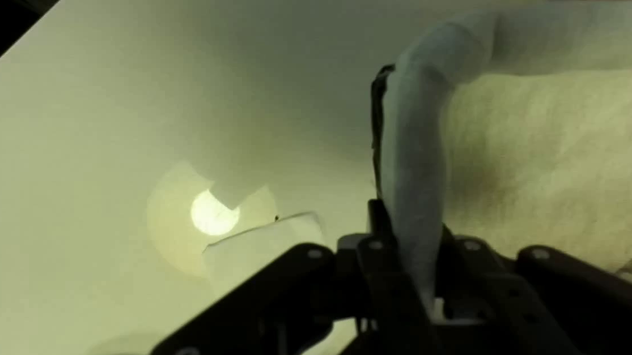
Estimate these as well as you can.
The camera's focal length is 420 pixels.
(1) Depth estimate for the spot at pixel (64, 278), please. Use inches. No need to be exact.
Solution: 15
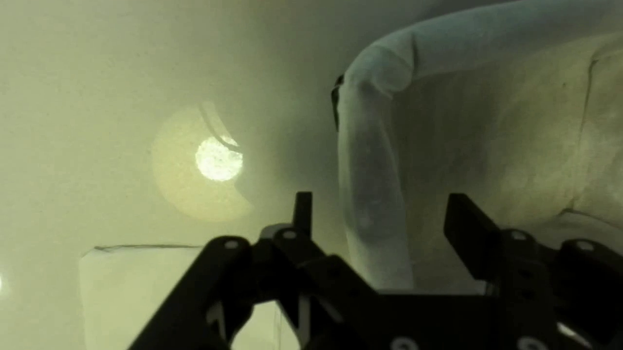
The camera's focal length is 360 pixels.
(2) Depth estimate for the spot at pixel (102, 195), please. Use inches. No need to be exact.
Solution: 8
